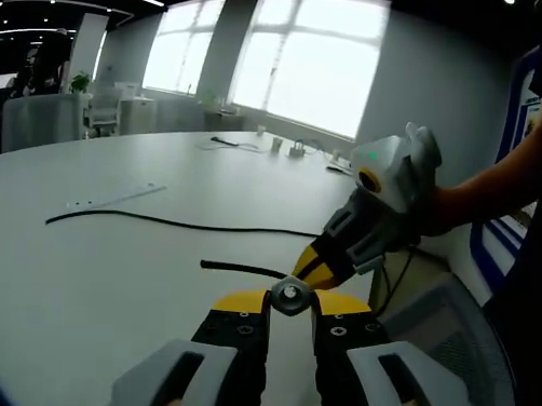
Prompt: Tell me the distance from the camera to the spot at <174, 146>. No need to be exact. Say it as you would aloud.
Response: One hundred centimetres

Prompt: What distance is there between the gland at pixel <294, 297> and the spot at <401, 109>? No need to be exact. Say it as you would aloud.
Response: Two hundred forty-six centimetres

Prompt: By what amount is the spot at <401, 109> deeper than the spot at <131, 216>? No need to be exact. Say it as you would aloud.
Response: One hundred fifty centimetres

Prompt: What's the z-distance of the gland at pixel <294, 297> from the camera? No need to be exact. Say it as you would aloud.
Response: Twelve centimetres

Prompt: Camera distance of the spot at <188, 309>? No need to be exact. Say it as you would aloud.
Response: Twenty-nine centimetres

